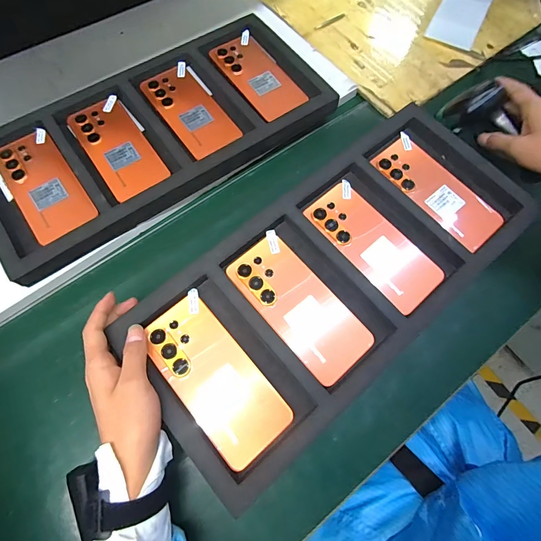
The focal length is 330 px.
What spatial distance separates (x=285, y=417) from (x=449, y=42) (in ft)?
2.21

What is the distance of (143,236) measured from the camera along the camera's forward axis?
0.44m

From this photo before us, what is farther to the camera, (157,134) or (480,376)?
(480,376)

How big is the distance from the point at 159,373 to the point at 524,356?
1171mm

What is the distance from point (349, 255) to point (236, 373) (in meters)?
0.18

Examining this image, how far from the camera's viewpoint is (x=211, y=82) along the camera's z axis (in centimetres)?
49.8

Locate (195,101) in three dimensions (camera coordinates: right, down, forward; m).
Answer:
(-0.111, -0.249, 0.483)

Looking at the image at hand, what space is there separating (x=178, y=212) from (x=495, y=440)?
0.55 metres

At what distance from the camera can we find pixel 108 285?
418mm

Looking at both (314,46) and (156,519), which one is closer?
(156,519)

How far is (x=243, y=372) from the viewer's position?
0.34 metres

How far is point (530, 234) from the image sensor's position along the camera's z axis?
1.543 ft

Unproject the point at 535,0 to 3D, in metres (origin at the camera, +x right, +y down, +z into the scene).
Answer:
(0.501, -0.509, 0.621)

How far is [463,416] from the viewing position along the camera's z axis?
18.18 inches

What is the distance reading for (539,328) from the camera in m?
0.93

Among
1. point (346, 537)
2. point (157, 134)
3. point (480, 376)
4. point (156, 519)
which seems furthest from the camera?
point (480, 376)

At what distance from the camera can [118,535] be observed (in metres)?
0.27

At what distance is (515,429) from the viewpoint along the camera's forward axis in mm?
1061

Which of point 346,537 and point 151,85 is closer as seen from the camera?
point 346,537

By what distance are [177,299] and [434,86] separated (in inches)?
20.97

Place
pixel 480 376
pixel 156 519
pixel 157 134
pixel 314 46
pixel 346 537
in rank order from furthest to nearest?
pixel 480 376
pixel 314 46
pixel 157 134
pixel 346 537
pixel 156 519

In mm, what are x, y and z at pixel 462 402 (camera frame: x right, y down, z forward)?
(291, 199, 497)

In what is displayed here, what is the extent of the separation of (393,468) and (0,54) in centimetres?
85.0
